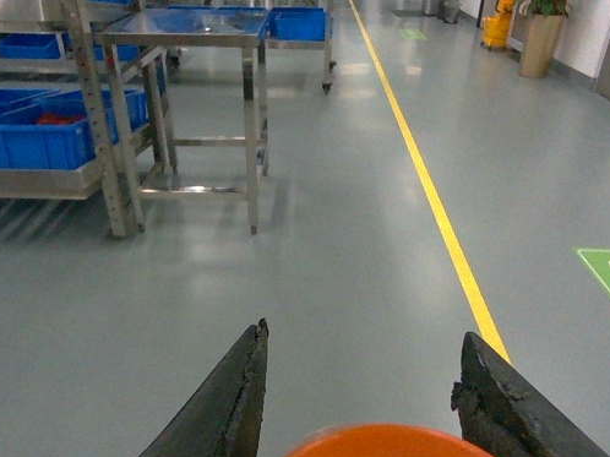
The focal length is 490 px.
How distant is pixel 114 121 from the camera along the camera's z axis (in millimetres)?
1970

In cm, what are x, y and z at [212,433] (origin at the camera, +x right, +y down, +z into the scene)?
(-1.3, 2.9, 6.9)

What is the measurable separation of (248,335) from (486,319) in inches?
65.29

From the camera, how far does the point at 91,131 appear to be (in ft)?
5.725

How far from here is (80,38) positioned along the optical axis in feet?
5.122

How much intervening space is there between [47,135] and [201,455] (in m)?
1.831

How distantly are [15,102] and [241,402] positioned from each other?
2447 mm

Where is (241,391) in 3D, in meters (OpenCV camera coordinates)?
(-0.010, 0.026, 0.078)

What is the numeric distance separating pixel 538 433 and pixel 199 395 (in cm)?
5.0

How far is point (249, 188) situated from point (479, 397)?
1.867m

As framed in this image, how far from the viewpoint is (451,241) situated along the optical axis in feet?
6.638

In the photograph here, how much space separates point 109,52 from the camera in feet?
5.373

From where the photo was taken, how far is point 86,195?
5.701ft

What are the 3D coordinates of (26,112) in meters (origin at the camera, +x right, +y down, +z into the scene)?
(-1.117, -0.467, 1.956)

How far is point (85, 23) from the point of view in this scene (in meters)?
1.570

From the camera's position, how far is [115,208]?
1898 mm

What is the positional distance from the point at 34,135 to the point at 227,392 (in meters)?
1.840

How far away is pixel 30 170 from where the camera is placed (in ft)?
5.503
